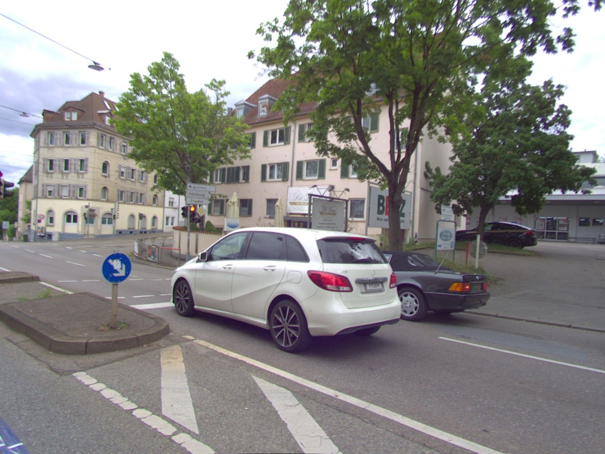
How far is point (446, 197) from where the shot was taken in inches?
848

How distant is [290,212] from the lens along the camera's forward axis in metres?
29.8

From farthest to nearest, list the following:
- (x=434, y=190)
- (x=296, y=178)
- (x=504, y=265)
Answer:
1. (x=296, y=178)
2. (x=434, y=190)
3. (x=504, y=265)

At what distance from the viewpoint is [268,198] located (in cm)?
3167

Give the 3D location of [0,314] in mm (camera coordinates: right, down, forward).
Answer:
(-5982, 1696, 7186)

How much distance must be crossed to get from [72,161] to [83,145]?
483 cm

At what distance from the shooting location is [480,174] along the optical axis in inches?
894

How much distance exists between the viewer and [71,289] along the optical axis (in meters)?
11.1

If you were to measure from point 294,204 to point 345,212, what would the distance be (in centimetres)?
1275

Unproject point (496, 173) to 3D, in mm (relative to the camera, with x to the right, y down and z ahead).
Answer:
(10586, -2833, 21226)

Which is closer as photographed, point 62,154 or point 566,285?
point 566,285

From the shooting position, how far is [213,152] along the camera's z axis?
24412mm

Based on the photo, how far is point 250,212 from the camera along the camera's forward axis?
108ft

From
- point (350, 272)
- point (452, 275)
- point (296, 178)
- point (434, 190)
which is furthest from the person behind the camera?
point (296, 178)

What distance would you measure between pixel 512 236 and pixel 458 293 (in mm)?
18535

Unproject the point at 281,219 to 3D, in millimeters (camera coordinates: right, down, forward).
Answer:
(-1496, -517, 26220)

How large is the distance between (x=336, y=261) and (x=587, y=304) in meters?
8.25

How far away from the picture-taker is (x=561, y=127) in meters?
21.1

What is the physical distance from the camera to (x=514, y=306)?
375 inches

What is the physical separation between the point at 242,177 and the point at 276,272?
29901 mm

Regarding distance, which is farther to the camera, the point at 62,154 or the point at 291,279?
the point at 62,154

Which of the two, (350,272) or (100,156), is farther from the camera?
(100,156)

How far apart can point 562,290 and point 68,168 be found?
4953cm
